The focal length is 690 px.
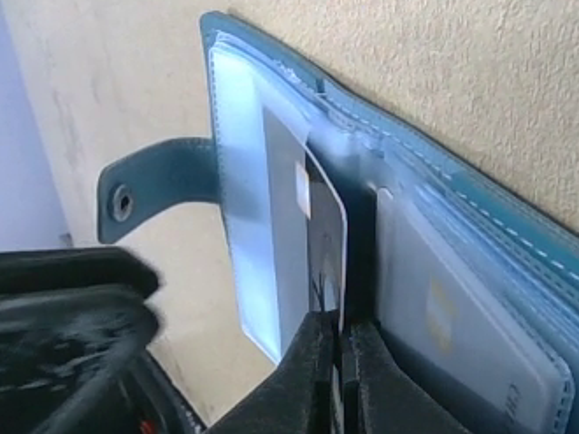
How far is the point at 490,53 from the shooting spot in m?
0.098

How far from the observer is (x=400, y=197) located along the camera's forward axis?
0.380ft

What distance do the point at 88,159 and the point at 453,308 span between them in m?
0.393

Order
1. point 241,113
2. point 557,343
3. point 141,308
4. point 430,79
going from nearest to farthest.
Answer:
point 557,343
point 430,79
point 141,308
point 241,113

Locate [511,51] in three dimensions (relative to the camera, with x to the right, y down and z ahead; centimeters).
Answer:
(3.1, -2.3, 9.4)

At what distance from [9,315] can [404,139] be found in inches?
3.12

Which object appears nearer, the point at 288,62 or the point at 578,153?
the point at 578,153

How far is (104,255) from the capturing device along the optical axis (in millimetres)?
152

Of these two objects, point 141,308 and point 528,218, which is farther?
point 141,308

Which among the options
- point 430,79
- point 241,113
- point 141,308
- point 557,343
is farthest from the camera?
point 241,113

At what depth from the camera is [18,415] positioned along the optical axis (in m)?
0.139

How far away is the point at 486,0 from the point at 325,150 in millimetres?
48

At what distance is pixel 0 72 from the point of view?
2.267 ft

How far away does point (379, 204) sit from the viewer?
0.404 ft

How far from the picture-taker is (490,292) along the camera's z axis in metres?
0.097

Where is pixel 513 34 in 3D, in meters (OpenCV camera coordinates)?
(0.031, -0.025, 0.093)

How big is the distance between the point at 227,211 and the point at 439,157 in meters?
0.100

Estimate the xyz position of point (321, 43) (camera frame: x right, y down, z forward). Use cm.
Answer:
(0.7, -3.5, 14.2)

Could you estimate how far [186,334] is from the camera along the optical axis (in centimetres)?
34.9

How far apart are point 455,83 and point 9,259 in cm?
9.8

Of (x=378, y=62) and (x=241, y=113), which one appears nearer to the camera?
(x=378, y=62)

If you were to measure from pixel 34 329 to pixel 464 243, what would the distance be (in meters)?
0.082

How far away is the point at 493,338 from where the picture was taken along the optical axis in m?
0.095
